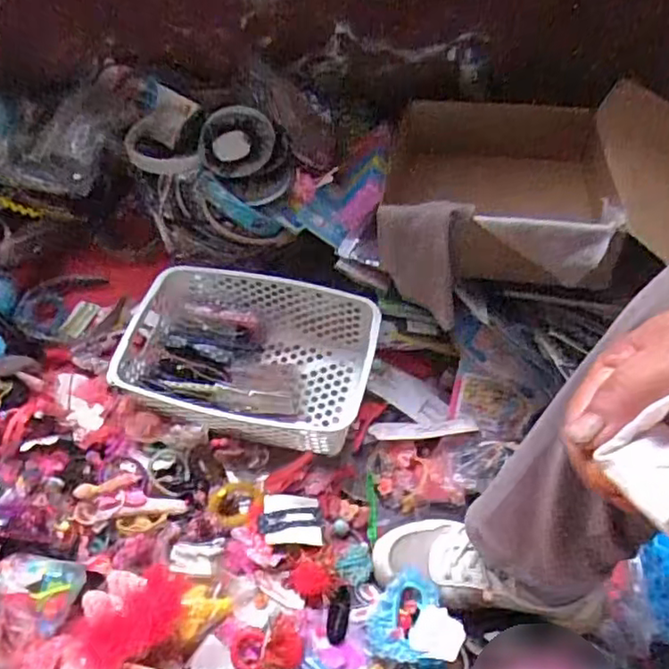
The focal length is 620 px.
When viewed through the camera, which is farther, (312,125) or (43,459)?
(312,125)

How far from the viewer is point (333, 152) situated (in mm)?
898

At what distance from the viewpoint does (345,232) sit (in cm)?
85.2

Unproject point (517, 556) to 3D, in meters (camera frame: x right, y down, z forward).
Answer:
(0.164, 0.198, 0.556)

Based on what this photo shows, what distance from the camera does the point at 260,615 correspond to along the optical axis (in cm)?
63.4

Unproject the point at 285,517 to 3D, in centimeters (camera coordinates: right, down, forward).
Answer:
(-5.4, 20.4, 69.3)

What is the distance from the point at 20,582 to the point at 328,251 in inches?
20.82

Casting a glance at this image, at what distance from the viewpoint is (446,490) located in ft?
2.361

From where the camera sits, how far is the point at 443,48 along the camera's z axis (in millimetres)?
1028

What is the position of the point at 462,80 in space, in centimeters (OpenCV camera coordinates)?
(23.1, -45.8, 112.2)

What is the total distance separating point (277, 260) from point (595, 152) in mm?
593

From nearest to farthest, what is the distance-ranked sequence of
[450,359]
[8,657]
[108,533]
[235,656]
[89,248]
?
[8,657]
[235,656]
[108,533]
[450,359]
[89,248]

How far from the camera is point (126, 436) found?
29.55 inches

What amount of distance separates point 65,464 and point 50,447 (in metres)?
0.028

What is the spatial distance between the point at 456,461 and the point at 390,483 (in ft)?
0.269

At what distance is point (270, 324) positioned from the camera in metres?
0.851

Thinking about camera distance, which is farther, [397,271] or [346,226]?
[346,226]

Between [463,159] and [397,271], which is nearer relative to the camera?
[397,271]

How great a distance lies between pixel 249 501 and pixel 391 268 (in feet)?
1.043

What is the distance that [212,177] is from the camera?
0.781 m

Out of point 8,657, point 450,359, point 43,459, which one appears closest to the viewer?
point 8,657

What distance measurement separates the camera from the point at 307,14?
96.4cm

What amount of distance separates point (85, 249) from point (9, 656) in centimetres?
59.9
